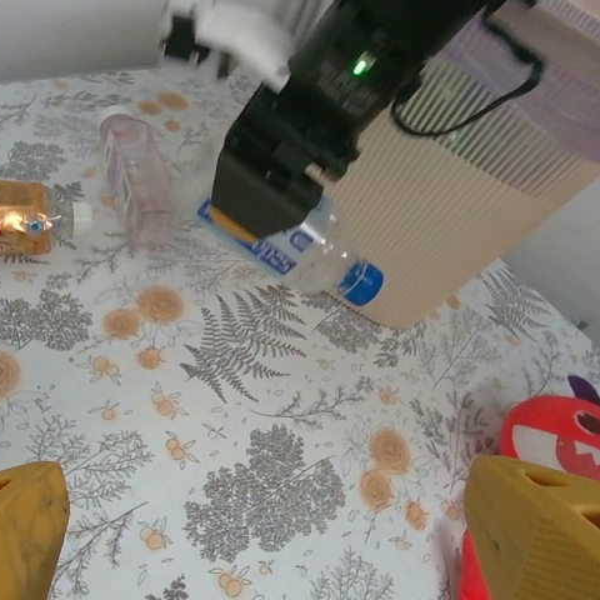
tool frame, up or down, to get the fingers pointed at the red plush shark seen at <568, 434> It's down in the gripper's frame.
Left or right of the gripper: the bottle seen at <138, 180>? Left, no doubt.
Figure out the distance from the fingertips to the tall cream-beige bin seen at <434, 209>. My estimate: 33.5 cm.
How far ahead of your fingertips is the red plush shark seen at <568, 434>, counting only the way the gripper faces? Around 24.4 cm to go.
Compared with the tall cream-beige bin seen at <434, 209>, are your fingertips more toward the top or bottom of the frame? The fingertips are nearer the bottom of the frame than the tall cream-beige bin seen at <434, 209>.
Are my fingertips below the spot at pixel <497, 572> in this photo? No.
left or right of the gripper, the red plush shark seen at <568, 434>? Right for the red plush shark seen at <568, 434>.
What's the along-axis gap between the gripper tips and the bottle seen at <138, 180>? About 36.2 cm.
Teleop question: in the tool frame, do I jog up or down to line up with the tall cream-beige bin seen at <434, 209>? Go down.
